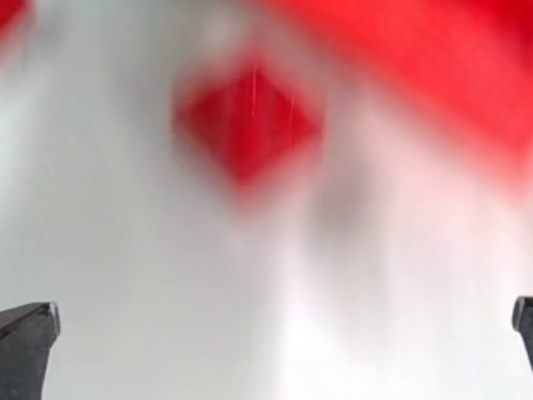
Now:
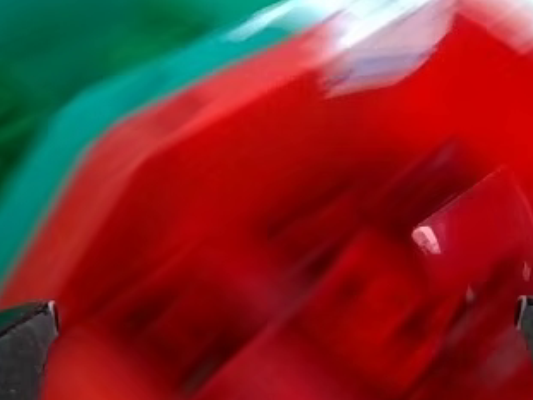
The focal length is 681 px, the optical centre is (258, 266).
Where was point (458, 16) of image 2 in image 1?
out of view
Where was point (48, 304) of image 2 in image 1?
on the gripper
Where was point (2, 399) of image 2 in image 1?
on the gripper
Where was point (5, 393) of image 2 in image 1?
on the gripper
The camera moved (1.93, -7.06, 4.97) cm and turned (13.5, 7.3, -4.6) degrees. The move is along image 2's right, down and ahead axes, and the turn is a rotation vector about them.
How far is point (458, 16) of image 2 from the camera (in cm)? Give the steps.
In image 1: out of view, so can't triangulate
Depth by eye ≈ 20.4 cm
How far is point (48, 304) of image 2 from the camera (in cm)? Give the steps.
In image 1: it moves with the camera, so can't triangulate
Depth by eye ≈ 10.0 cm
